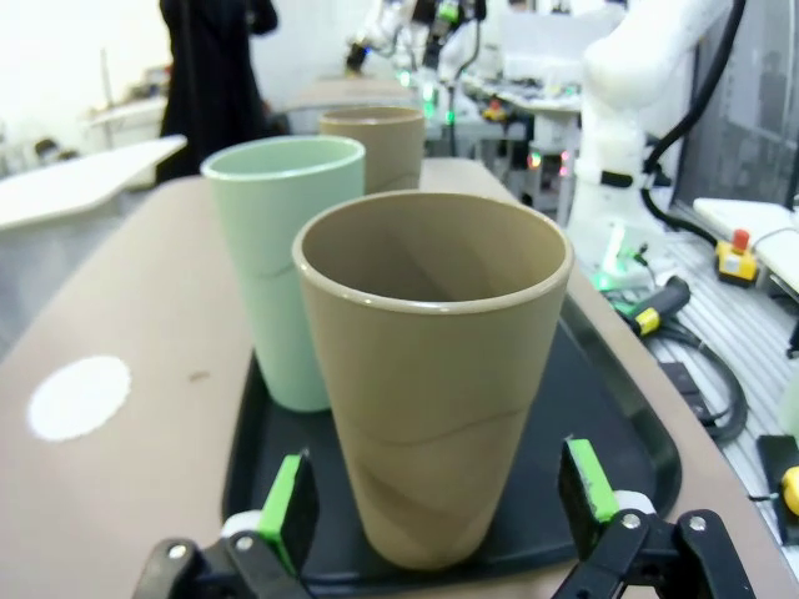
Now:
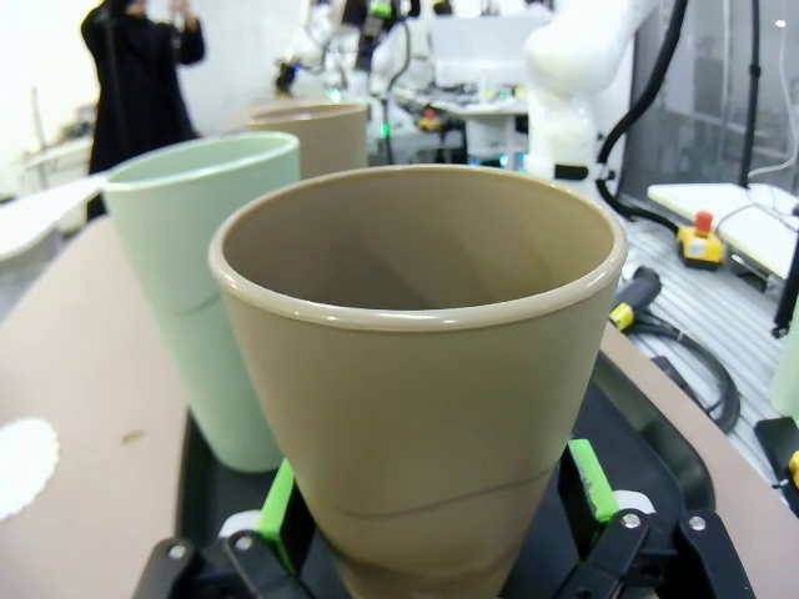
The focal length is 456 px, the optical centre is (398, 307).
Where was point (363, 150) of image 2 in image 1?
[422, 148]
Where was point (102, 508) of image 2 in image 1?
[168, 430]
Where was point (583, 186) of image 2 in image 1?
[627, 194]
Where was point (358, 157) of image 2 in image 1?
[413, 158]
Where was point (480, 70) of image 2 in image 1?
[547, 66]
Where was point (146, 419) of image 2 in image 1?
[212, 363]
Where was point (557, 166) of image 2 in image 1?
[604, 172]
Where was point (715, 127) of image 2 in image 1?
[775, 145]
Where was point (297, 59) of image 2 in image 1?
[369, 41]
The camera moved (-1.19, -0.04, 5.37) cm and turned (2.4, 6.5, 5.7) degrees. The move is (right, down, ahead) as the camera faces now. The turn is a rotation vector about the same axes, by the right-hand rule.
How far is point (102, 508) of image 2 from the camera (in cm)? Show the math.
Same point in image 1: (168, 430)
Lens distortion: too large to triangulate
Depth ≈ 19.8 cm
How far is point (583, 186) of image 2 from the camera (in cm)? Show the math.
Same point in image 1: (627, 194)
Lens distortion: too large to triangulate
Depth ≈ 64.6 cm
